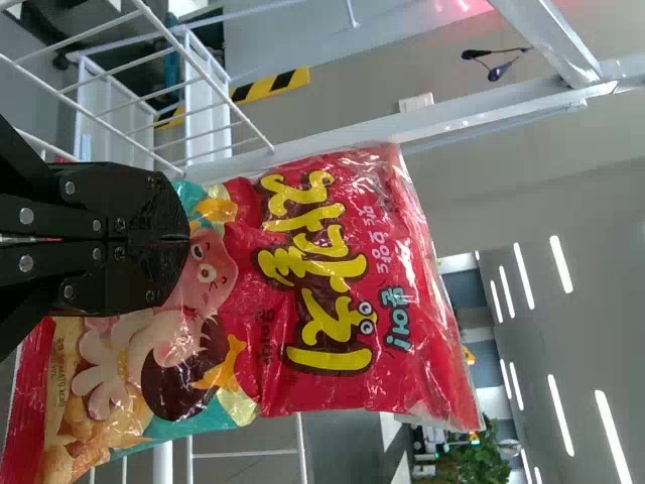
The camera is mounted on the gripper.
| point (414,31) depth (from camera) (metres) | 1.50 |
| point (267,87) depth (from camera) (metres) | 1.62 |
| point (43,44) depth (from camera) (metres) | 1.36 |
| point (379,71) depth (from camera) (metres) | 1.49 |
